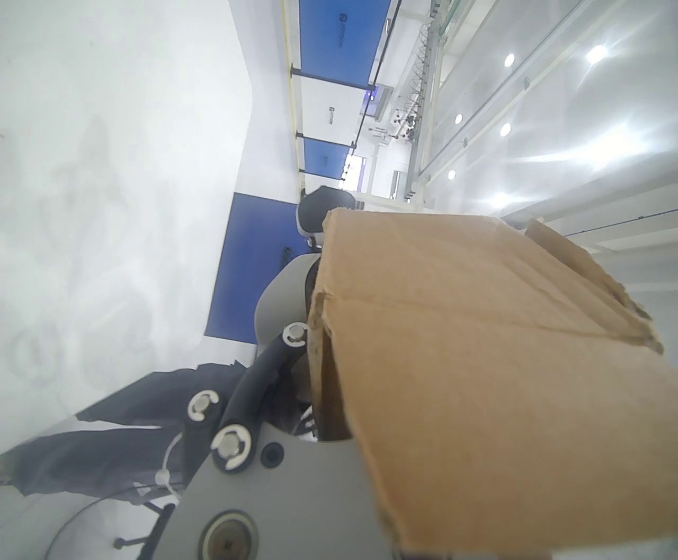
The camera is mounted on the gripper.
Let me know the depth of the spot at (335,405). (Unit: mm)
71 mm
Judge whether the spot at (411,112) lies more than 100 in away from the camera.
Yes
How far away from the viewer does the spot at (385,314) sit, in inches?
3.0 in
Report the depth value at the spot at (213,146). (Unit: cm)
44.6 cm
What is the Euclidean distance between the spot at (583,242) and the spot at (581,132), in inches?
71.5 in
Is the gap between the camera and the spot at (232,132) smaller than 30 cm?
No
